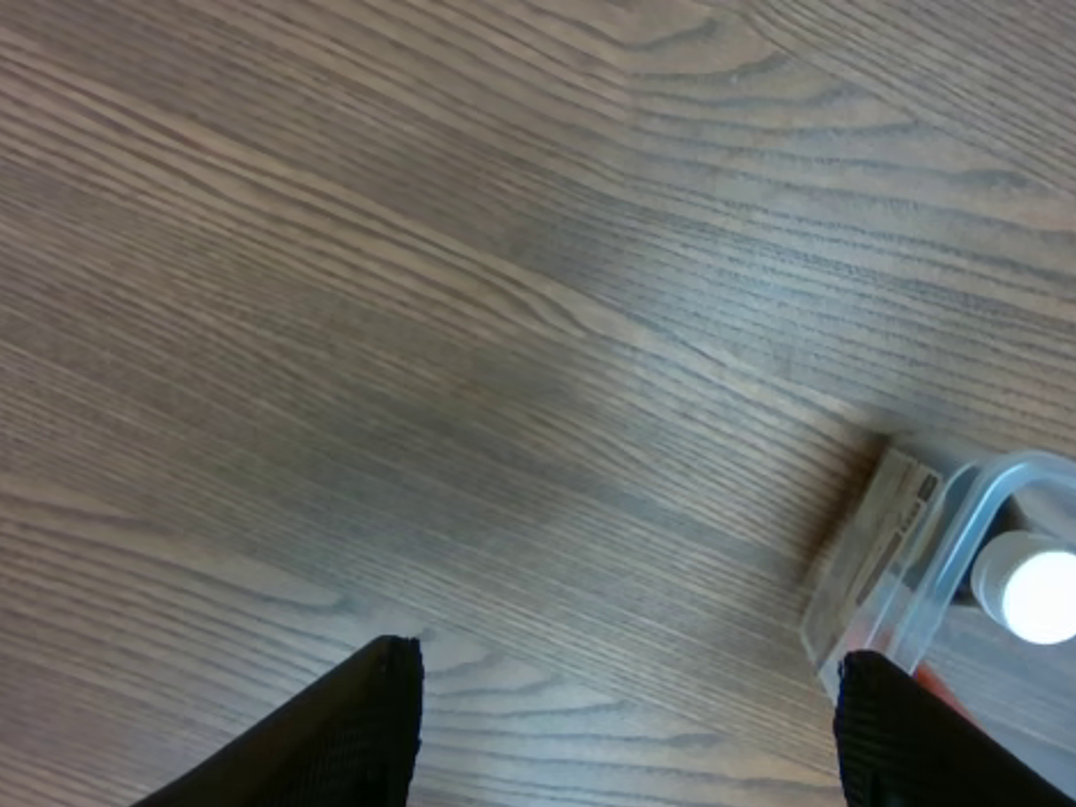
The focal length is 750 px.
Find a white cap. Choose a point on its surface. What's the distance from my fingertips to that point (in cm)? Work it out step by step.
Where the fingertips would meet: pixel (619, 678), depth ~ 9.5 cm
White cap: pixel (1033, 583), depth ~ 21.8 cm
Ahead = object depth - fingertip depth = 21.8 - 9.5 = 12.3 cm
Right of the fingertips ~ 12.1 cm
Down from the fingertips ~ 1.6 cm
Total distance = sqrt(ahead**2 + right**2 + down**2) = sqrt(12.3**2 + 12.1**2 + 1.6**2) = 17.3 cm
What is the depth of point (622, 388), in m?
0.317
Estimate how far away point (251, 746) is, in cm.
6.5
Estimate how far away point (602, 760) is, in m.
0.345
